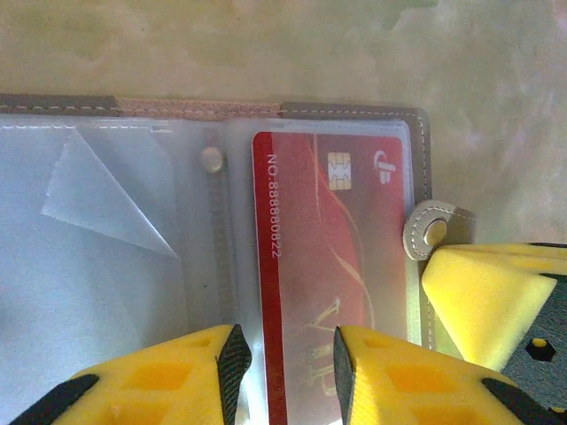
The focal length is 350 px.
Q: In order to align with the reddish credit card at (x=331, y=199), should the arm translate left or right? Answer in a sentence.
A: Relative to the gripper, the reddish credit card at (x=331, y=199) is on the right.
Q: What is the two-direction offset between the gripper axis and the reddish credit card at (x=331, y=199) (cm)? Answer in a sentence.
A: To line the gripper up with the reddish credit card at (x=331, y=199) in its own frame, it should move 1.3 centimetres to the right and 2.4 centimetres up.
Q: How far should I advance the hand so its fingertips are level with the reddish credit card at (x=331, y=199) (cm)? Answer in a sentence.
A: The forward distance from the fingertips along the tool axis to the reddish credit card at (x=331, y=199) is 2.7 centimetres.
